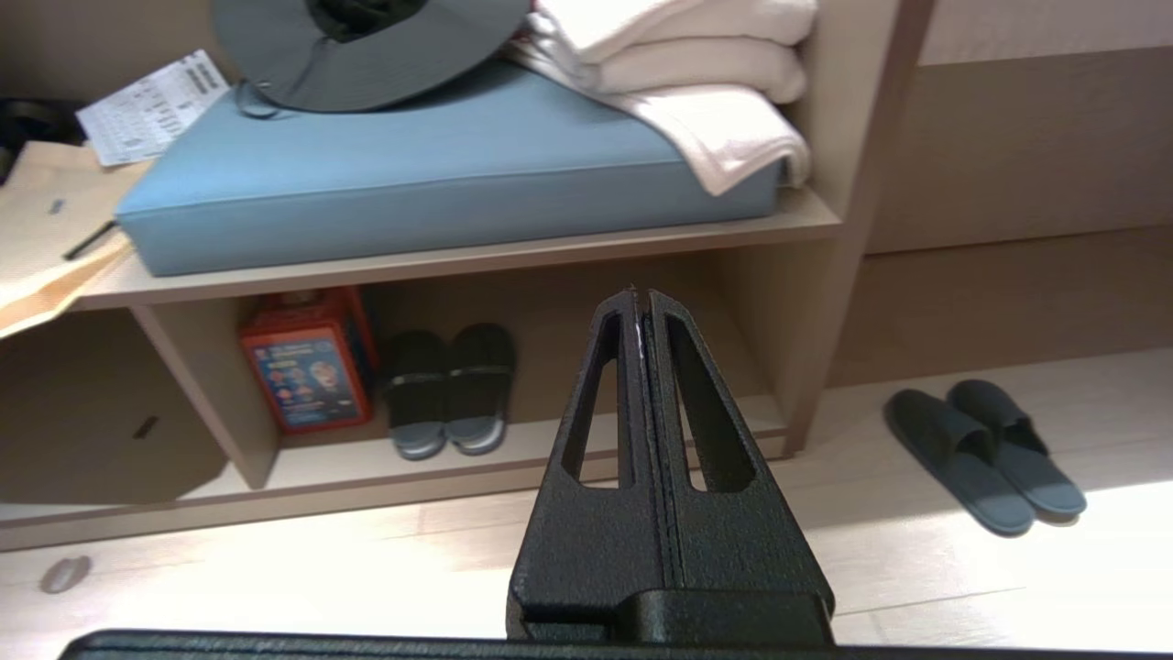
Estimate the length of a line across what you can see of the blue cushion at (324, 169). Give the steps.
Real span ≈ 56.4 cm
Edge pixels: (133, 189), (661, 136)
Span in pixels = √((661 − 133)² + (189 − 136)²) = 531 px
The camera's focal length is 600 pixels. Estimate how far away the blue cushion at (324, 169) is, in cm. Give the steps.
Distance from the camera = focal length × real span / span in pixels = 600 × 56.4 / 531 = 63.7 cm
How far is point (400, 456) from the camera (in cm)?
89.1
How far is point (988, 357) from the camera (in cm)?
110.6
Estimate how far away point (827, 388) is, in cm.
106.3
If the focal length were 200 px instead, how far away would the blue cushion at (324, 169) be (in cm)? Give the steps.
Distance from the camera = focal length × real span / span in pixels = 200 × 56.4 / 531 = 21.2 cm
